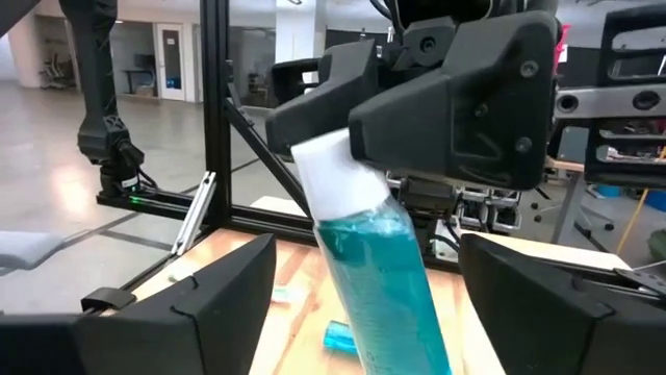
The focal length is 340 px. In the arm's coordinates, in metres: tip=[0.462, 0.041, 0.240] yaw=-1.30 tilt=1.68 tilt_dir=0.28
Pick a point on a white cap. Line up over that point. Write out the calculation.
White cap: pixel (346, 188)
Spot straight below the gripper: (366, 245)
Gap right in the picture ≈ -0.010 m
Gap up in the picture ≈ -0.020 m (measured parallel to the ground, though from here the point appears above the landing spot)
Picture right, in the arm's axes = (cos(yaw), sin(yaw)) = (cos(-1.30), sin(-1.30)) = (0.267, -0.964)
Picture up, in the arm's axes = (-sin(yaw), cos(yaw)) = (0.964, 0.267)
Move = gap right × picture right + gap up × picture up = -0.010 × (0.267, -0.964) + (-0.020) × (0.964, 0.267) = (-0.022, 0.004) m
Target = tip + move = (0.462, 0.041) + (-0.022, 0.004) = (0.440, 0.045) m
Length of the move = √((-0.022)² + 0.004²) = 0.022 m
Lined up to begin with (within 0.02 m)? 0.022 ≥ 0.02, so no
